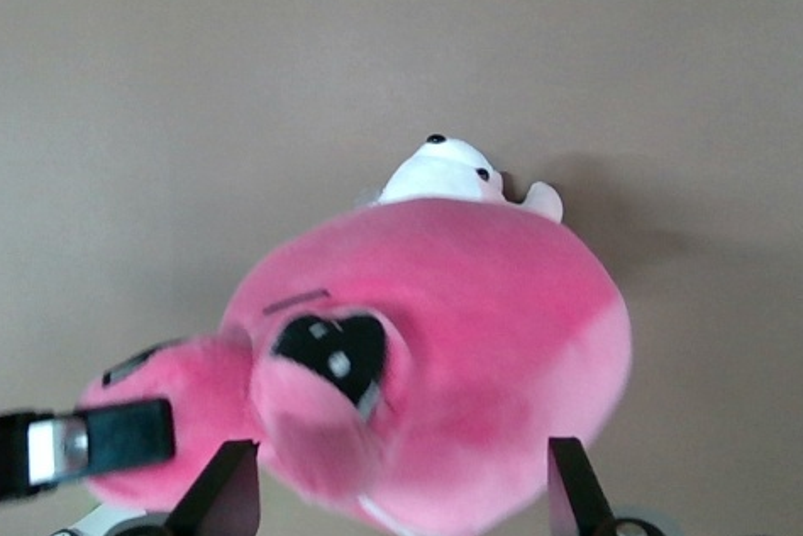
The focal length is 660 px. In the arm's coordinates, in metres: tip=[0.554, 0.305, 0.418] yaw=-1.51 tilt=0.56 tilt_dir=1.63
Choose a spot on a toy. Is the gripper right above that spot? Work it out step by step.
Toy: pixel (458, 355)
Where the gripper would land: (458, 421)
Gap right in the picture ~ -0.003 m
Gap up in the picture ~ 0.017 m
Picture right, in the arm's axes = (cos(yaw), sin(yaw)) = (cos(-1.51), sin(-1.51)) = (0.061, -0.998)
Picture up, in the arm's axes = (-sin(yaw), cos(yaw)) = (0.998, 0.061)
Move = gap right * picture right + gap up * picture up = -0.003 * (0.061, -0.998) + 0.017 * (0.998, 0.061) = (0.017, 0.004) m
Target = tip + move = (0.554, 0.305) + (0.017, 0.004) = (0.571, 0.309) m
Distance to move = sqrt(0.017**2 + 0.004**2) = 0.017 m
Lined up (within 0.02 m)? 0.017 < 0.02, so yes
